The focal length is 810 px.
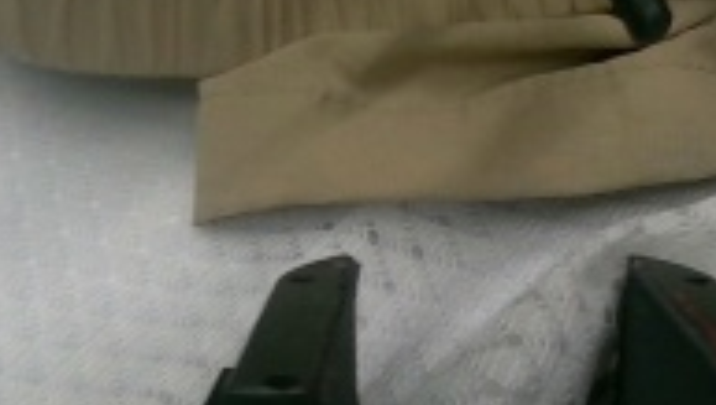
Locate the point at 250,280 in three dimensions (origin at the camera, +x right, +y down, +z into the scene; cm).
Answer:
(-1.6, 1.2, 12.1)

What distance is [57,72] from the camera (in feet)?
0.52

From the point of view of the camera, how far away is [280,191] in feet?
0.42

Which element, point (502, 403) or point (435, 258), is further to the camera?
point (435, 258)

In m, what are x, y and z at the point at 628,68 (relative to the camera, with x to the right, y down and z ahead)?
(0.048, -0.023, 0.141)

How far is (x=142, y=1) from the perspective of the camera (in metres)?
0.14

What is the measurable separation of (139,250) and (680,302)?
78mm

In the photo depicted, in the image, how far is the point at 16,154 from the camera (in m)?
0.15

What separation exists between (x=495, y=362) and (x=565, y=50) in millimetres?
70

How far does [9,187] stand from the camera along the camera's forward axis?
14.4 cm

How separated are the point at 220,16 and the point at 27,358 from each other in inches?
2.47

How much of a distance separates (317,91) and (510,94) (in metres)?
0.03

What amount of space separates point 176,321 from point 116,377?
0.036ft

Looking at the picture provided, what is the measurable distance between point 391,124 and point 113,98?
0.175 ft

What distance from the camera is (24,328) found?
0.13 m

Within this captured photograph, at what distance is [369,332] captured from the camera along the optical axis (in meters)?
0.11

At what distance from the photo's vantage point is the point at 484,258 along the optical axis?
0.13 metres

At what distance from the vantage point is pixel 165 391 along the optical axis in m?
0.10

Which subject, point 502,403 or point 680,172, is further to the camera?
point 680,172

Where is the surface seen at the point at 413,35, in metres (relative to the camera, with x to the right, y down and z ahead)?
(0.010, -0.027, 0.136)
